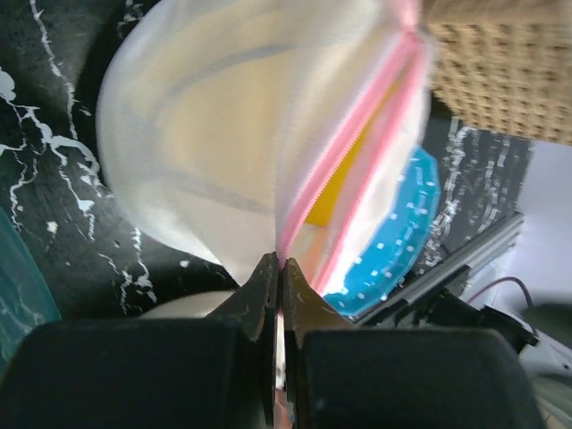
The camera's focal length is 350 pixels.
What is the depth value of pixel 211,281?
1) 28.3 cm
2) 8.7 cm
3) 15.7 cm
1) 28.3 cm
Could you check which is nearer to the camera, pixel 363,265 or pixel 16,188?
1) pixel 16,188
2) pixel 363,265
1) pixel 16,188
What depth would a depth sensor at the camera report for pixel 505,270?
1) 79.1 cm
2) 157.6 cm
1) 79.1 cm
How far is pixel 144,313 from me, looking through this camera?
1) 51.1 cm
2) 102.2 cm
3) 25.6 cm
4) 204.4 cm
3) 25.6 cm
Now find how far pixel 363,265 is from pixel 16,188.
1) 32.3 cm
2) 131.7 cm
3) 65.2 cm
1) 32.3 cm
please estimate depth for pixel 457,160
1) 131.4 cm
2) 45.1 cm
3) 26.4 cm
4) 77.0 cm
2) 45.1 cm
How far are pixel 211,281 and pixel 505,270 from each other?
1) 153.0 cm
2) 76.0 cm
2) 76.0 cm
